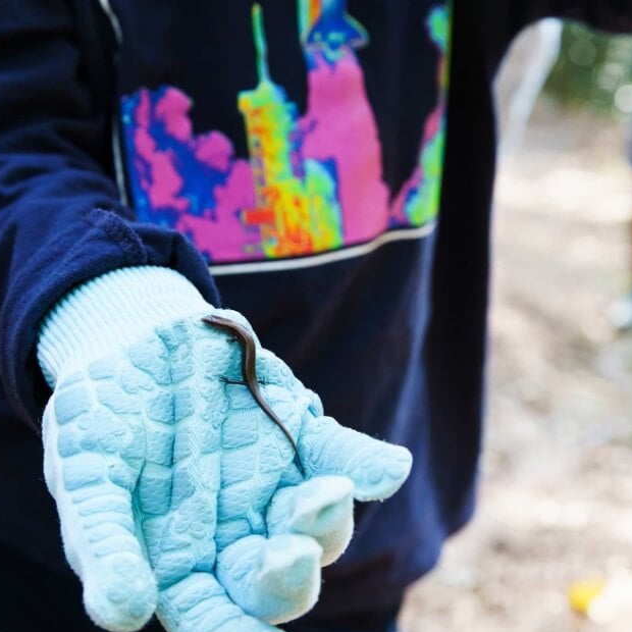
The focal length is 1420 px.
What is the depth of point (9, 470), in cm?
81.8
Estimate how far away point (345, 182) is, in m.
0.826
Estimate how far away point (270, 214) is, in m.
0.808
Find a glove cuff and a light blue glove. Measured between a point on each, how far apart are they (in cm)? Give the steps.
Glove cuff: at (113, 315), depth ≈ 62.7 cm
Light blue glove: at (191, 463), depth ≈ 60.1 cm
Difference across the image ≈ 7.2 cm
Depth difference = 62.7 − 60.1 = 2.6 cm
Straight-line distance = √(difference across the image² + depth difference²) = √(7.2² + 2.6²) = 7.7 cm
